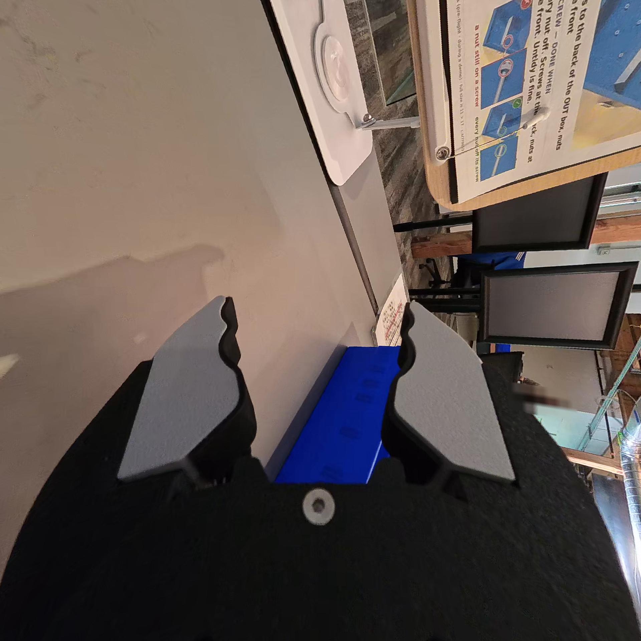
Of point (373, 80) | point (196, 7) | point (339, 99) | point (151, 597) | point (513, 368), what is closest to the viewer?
point (151, 597)

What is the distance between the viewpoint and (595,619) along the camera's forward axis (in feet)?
0.133

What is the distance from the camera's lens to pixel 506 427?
0.221ft

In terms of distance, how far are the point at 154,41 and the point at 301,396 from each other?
326 millimetres

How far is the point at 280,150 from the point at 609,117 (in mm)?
304

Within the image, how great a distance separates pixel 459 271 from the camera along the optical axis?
131.62 inches

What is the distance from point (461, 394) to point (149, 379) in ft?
0.295

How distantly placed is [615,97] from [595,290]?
0.630 metres

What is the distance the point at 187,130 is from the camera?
0.639 feet

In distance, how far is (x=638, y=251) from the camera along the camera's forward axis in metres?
3.875

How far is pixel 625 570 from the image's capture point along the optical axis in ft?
12.477

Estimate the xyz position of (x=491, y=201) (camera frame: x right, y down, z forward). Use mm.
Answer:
(194, -135, 306)

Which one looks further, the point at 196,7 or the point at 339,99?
the point at 339,99

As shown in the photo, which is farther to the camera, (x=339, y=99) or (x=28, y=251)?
(x=339, y=99)

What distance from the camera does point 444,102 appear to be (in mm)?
236

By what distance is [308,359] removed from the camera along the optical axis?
0.337 meters

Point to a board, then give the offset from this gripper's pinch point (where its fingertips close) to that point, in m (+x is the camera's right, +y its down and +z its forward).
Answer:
(520, 86), offset (0.176, -0.194, 0.093)

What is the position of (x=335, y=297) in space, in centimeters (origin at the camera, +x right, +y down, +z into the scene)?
(2.1, -3.3, 38.0)

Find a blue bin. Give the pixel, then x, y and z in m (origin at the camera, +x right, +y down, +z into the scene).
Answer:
[343, 423], at (0.027, 0.122, 0.318)

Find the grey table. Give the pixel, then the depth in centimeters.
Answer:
(139,173), 17.1 centimeters
